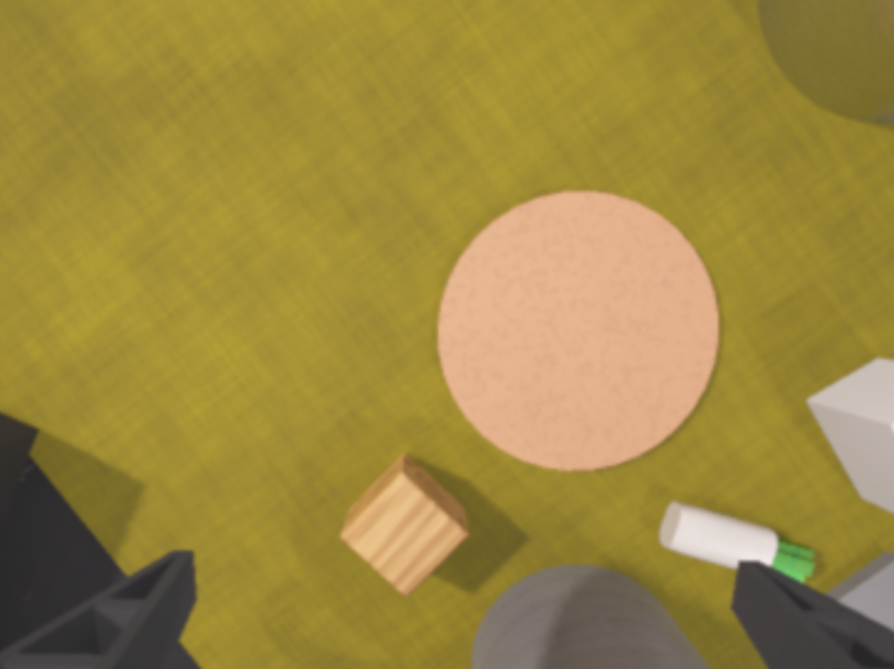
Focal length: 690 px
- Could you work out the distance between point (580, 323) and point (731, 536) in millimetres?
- 90 mm
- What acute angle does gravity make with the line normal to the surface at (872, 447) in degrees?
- 90 degrees
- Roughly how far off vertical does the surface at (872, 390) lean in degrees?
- 0 degrees
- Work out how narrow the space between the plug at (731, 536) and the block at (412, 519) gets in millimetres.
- 72 mm
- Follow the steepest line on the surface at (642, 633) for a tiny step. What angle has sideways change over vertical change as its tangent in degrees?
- 0 degrees
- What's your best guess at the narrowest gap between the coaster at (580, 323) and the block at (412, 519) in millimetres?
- 24 mm
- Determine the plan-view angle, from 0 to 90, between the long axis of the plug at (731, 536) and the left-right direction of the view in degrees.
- 17 degrees
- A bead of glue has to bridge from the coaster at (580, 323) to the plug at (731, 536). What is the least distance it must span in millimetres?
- 21 mm
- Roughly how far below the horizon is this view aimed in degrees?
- 86 degrees
